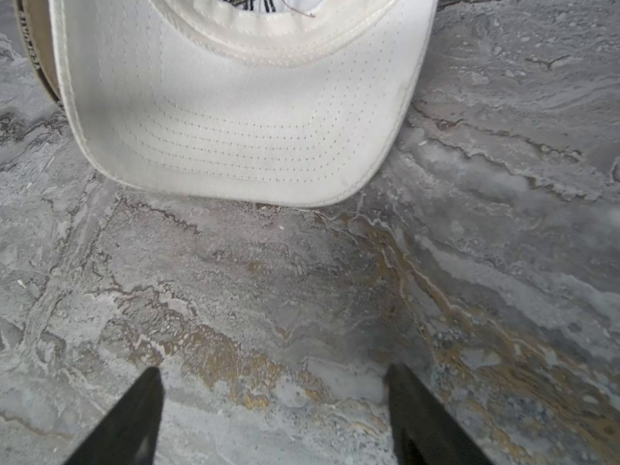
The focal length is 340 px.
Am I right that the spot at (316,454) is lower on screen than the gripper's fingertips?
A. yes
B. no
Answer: A
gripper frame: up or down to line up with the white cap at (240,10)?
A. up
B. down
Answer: A
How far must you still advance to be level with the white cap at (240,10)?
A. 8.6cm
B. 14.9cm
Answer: B
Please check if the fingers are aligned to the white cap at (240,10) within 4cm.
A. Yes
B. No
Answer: B
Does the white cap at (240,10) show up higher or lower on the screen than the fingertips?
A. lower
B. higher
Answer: B
